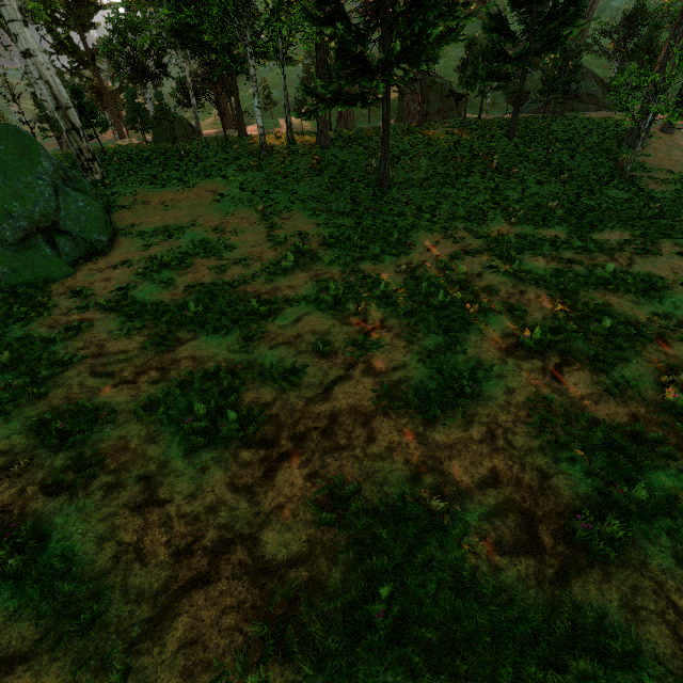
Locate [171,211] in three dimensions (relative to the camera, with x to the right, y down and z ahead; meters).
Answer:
(-8.00, -6.09, 16.05)

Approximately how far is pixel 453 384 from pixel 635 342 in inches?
182

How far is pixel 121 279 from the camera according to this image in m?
12.2

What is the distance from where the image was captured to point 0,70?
2653 inches

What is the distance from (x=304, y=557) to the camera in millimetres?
4625

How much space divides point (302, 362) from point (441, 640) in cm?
548

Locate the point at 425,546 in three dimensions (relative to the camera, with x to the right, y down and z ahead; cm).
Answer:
(113, 278, 462)

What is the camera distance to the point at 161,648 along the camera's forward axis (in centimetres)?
387

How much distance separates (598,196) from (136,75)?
39.3 metres

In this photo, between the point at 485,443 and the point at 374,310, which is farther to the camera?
the point at 374,310

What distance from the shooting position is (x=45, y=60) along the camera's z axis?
48.1ft

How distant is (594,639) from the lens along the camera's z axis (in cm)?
368

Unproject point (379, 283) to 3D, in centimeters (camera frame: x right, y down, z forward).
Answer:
(123, -189, 1111)

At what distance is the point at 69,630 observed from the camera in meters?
3.96

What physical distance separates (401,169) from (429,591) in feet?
67.2

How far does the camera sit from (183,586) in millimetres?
4375

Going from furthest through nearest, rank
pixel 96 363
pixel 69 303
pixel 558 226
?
pixel 558 226
pixel 69 303
pixel 96 363

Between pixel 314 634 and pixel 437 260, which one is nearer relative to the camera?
pixel 314 634

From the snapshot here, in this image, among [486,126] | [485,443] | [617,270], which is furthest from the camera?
[486,126]

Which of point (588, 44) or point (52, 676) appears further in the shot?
point (588, 44)

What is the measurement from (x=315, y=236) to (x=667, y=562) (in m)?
13.6

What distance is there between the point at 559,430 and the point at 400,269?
7.16 metres

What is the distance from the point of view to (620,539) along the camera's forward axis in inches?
178
